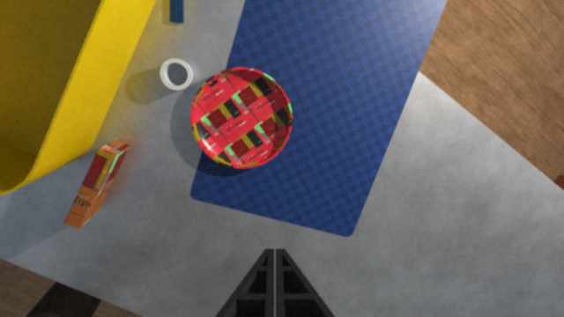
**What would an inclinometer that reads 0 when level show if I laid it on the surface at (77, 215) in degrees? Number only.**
0

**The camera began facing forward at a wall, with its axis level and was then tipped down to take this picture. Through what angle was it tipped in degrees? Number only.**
73

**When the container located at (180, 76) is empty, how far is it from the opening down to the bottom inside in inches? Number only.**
0.9

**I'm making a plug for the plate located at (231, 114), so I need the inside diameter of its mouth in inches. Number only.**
5.0

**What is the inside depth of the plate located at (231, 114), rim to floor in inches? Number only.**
0.5

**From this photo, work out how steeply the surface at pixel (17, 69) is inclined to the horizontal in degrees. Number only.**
0

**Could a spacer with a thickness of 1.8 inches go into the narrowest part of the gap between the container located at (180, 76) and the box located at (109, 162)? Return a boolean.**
true

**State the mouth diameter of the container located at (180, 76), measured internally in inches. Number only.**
1.1

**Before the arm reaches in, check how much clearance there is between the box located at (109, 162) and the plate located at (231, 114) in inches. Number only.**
3.3

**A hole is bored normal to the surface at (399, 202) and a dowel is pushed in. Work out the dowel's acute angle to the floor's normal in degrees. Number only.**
0

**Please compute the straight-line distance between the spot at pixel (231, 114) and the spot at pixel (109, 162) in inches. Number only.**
6.1

